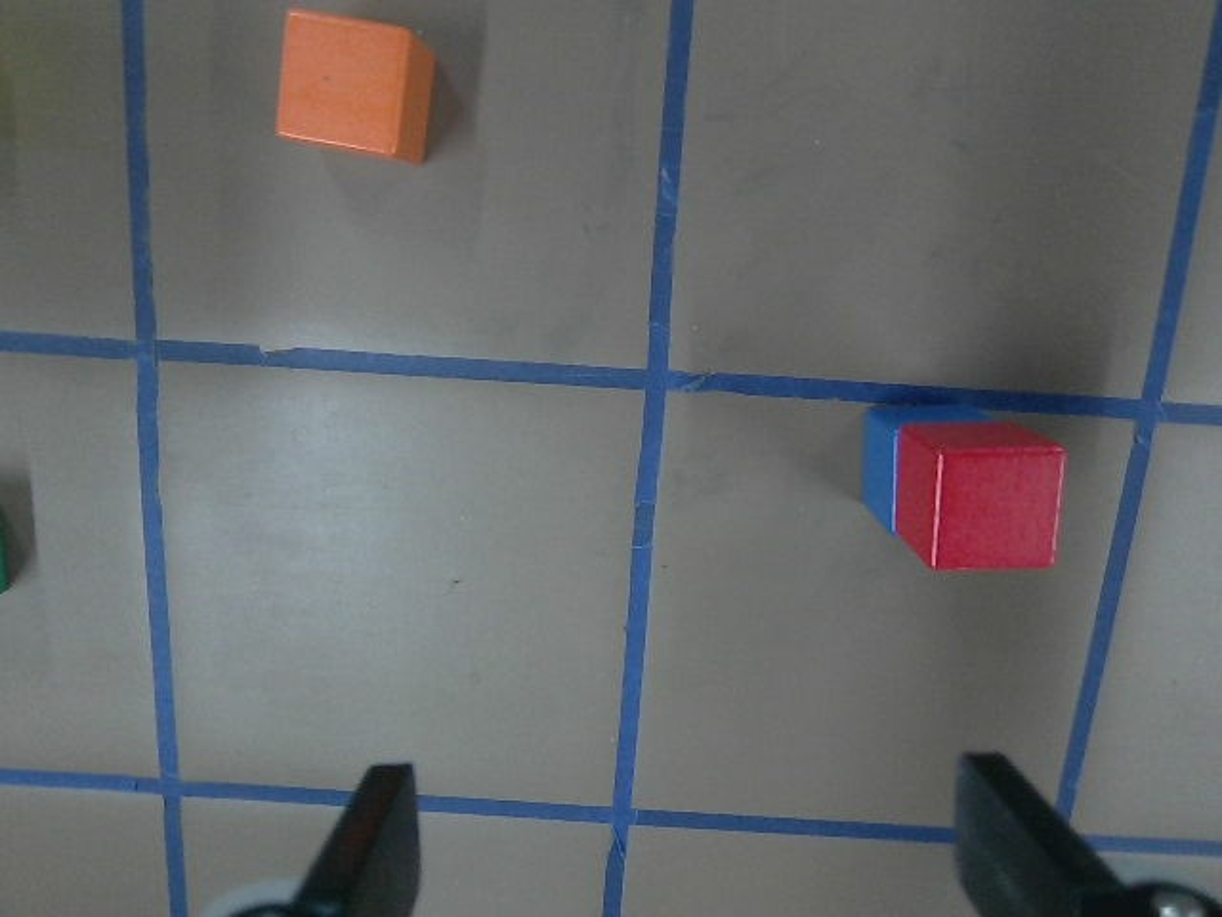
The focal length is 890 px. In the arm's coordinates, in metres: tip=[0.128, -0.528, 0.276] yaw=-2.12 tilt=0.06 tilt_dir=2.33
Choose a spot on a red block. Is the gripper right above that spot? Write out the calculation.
Red block: pixel (978, 501)
Going straight down, the gripper lands at: (649, 478)
Offset right in the picture ≈ 0.123 m
Offset up in the picture ≈ 0.007 m (measured parallel to the ground, though from here the point appears below the landing spot)
Picture right, in the arm's axes = (cos(yaw), sin(yaw)) = (cos(-2.12), sin(-2.12)) = (-0.522, -0.853)
Picture up, in the arm's axes = (-sin(yaw), cos(yaw)) = (0.853, -0.522)
Move = offset right · picture right + offset up · picture up = 0.123 · (-0.522, -0.853) + 0.007 · (0.853, -0.522) = (-0.058, -0.109) m
Target = tip + move = (0.128, -0.528) + (-0.058, -0.109) = (0.070, -0.637) m
Length of the move = √((-0.058)² + (-0.109)²) = 0.123 m
Lined up (within 0.02 m)? 0.123 ≥ 0.02, so no
